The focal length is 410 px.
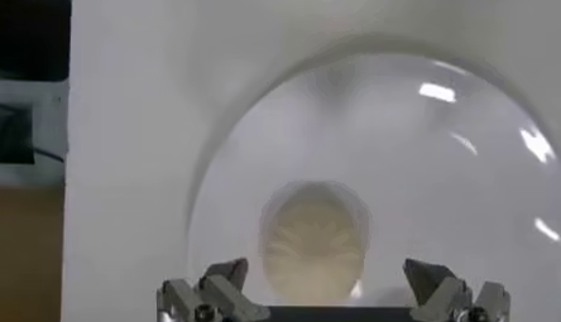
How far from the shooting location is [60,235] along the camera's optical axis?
1.100 m

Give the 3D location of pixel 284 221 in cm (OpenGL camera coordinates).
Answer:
(0.4, -4.7, -32.3)

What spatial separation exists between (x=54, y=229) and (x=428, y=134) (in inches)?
41.68

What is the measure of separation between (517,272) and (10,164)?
915 mm

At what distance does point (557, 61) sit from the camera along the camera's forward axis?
342mm

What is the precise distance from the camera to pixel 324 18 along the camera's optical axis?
13.62 inches

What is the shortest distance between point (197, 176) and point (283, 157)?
0.238ft

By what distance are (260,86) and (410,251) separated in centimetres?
18.5

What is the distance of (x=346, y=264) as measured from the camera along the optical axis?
304 millimetres

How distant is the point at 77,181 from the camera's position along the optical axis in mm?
345

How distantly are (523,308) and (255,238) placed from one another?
0.762 ft

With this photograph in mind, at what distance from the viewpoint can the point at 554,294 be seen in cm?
32.8

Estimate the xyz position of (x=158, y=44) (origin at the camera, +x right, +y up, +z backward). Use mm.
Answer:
(-100, 95, -349)

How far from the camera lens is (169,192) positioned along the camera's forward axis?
343mm

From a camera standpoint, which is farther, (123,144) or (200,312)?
(123,144)

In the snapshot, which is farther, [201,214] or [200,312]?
[201,214]

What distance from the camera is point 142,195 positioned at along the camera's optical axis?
1.126 ft

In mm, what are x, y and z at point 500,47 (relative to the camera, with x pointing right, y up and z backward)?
(189, 97, -343)

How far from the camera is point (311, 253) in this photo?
0.307 meters

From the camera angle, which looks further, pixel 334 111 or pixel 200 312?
pixel 334 111

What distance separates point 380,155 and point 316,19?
0.412 feet
